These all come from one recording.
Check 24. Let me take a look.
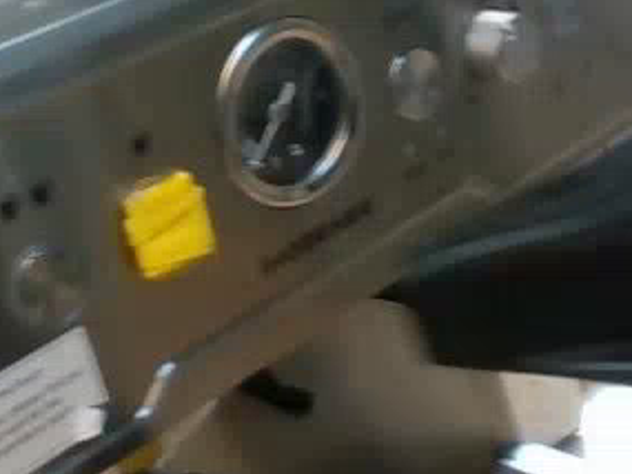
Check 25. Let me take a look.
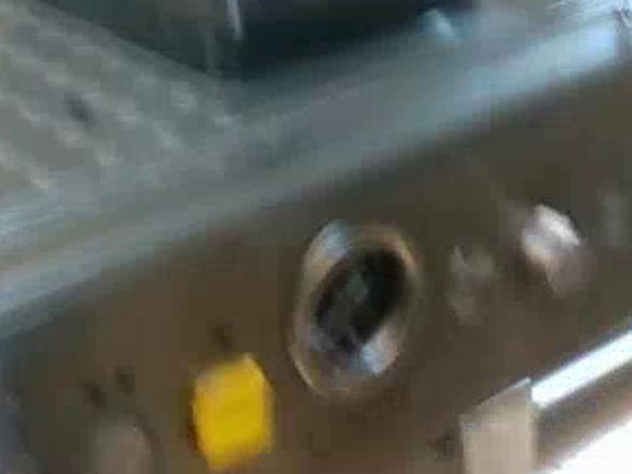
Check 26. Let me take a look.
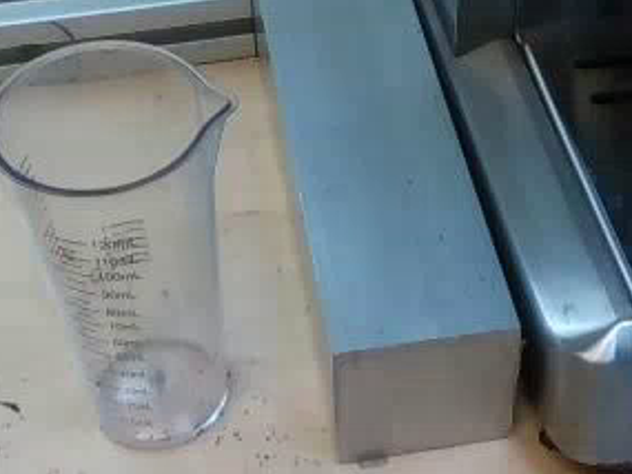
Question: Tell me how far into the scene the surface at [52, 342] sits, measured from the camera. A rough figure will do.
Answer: 42 centimeters

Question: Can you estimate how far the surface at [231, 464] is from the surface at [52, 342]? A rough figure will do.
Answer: 7 centimeters

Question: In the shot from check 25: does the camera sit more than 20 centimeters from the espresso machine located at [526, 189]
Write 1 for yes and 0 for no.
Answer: 1

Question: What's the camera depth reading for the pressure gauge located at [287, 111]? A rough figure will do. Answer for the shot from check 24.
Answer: 32 centimeters

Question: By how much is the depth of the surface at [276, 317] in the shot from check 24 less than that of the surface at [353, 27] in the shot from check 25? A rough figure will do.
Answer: 7 centimeters

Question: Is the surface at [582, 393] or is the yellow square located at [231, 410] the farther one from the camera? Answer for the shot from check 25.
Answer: the surface at [582, 393]

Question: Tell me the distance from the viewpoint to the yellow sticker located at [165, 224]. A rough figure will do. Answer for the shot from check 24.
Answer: 30 centimeters

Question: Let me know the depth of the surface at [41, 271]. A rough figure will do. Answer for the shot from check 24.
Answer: 28 centimeters

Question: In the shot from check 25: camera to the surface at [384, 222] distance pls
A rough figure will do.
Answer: 34 centimeters

